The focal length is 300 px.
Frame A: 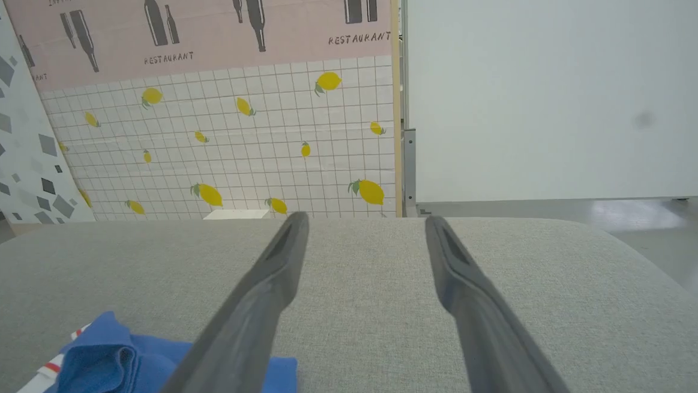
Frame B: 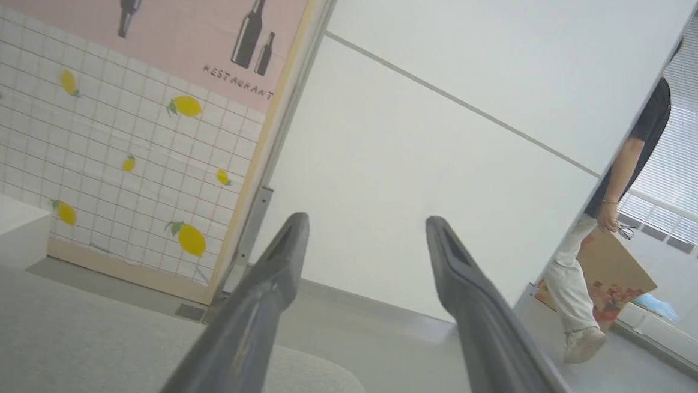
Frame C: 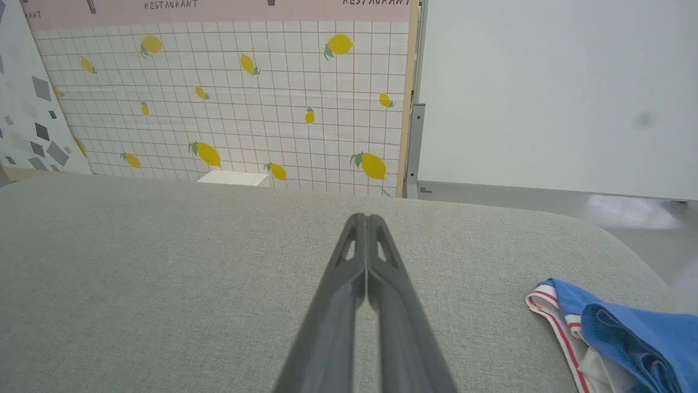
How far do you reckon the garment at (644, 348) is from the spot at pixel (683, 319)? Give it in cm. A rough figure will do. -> About 8 centimeters
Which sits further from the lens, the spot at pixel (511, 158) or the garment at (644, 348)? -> The spot at pixel (511, 158)
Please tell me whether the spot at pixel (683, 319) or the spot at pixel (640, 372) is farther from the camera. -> The spot at pixel (683, 319)
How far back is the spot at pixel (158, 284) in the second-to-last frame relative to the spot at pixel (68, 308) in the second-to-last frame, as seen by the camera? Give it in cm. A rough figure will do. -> About 54 centimeters
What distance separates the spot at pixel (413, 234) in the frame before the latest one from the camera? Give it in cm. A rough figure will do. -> About 112 centimeters
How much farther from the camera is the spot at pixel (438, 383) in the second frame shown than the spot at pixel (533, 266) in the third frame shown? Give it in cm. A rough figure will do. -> 73 centimeters
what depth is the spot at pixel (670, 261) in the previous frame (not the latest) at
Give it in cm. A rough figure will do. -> About 246 centimeters
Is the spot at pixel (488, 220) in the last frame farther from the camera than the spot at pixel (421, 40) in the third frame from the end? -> No
